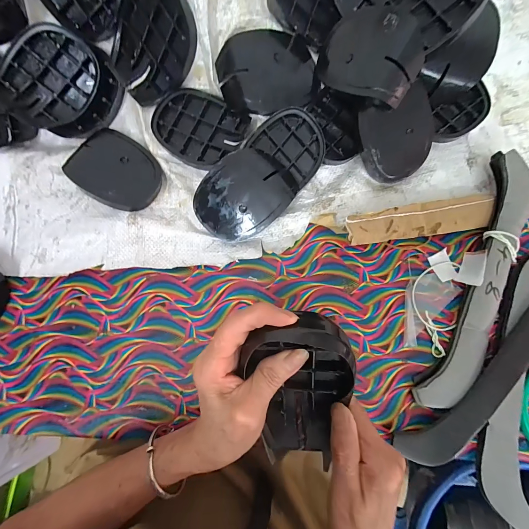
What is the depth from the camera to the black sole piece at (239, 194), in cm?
32.3
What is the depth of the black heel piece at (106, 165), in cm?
33.5
